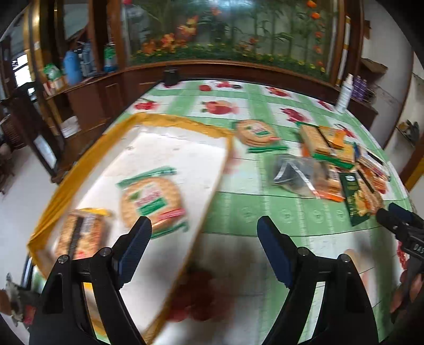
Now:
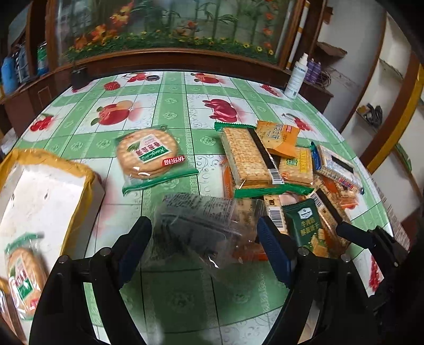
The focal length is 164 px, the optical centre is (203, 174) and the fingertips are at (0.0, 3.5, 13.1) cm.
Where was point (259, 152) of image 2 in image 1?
[323, 139]
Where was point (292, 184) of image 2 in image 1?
[341, 161]
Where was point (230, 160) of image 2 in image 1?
[307, 141]
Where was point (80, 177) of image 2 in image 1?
[217, 138]
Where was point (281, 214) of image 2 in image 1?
[336, 174]
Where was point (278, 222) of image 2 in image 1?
[334, 177]
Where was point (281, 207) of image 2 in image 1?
[336, 171]
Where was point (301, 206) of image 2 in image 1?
[347, 174]
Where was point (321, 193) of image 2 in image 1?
[360, 172]
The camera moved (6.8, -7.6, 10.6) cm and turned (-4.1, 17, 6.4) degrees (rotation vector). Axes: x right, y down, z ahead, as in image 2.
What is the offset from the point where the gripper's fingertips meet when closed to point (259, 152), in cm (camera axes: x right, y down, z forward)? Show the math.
Same point in image 1: (323, 139)
Lens distortion: too large to triangulate
Depth: about 16.6 cm
Right of the camera: about 5.9 cm
Down from the camera: about -2.3 cm
From the fingertips = (right, down, depth) - fingertips = (5.9, -2.3, 16.6) - (0.0, 3.5, 13.1) = (5.9, -5.8, 3.5) cm
Between the fingers? no
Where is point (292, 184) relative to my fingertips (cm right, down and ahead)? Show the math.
Same point in image 1: (341, 161)
Lens distortion: too large to triangulate
Depth: about 17.2 cm
Right of the camera: about 10.4 cm
Down from the camera: about 1.2 cm
From the fingertips = (right, down, depth) - fingertips = (10.4, 1.2, 17.2) - (0.0, 3.5, 13.1) = (10.4, -2.3, 4.1) cm
Between the fingers? no
